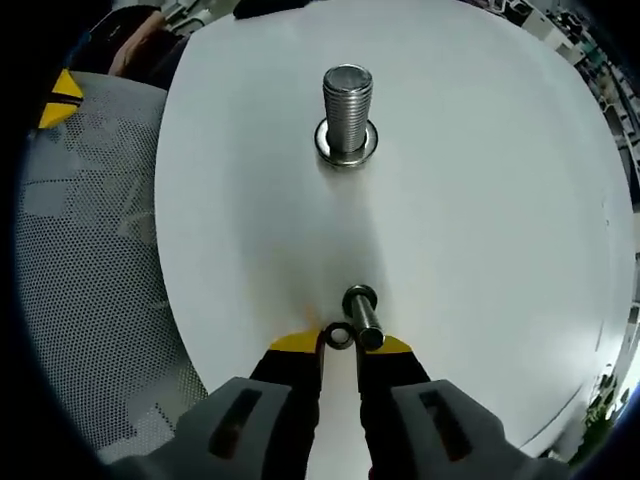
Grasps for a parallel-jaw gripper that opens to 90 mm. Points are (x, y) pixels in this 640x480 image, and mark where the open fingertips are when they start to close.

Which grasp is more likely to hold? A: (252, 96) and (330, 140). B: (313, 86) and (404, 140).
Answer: B

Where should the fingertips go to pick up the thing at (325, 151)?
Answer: [[303, 119], [389, 125]]

